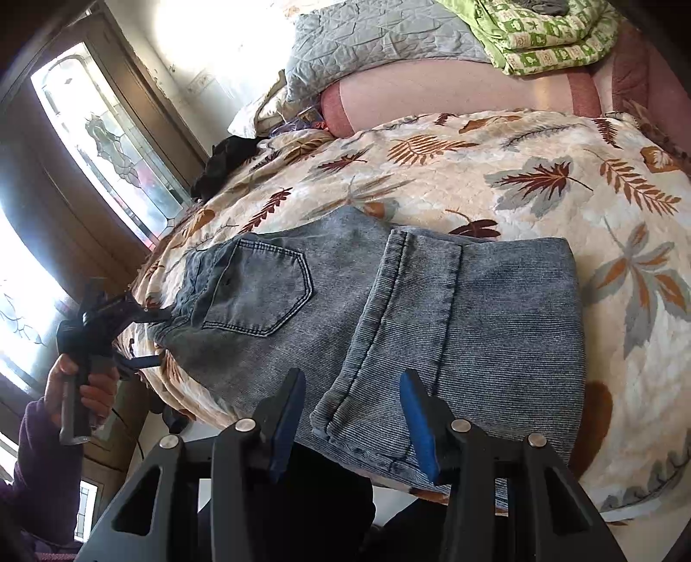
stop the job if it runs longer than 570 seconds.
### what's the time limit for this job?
570 seconds

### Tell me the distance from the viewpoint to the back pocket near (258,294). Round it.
around 26 centimetres

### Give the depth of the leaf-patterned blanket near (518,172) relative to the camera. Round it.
around 26 centimetres

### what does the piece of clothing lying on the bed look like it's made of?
grey denim

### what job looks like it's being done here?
someone seems to be folding a pair of jeans on a bed using hand-held grippers.

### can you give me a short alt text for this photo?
a pair of grey jeans partly folded on a bed with a leaf-print cover, with gripper jaws in front.

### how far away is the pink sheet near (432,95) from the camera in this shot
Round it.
around 48 centimetres

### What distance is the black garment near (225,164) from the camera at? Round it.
around 77 centimetres

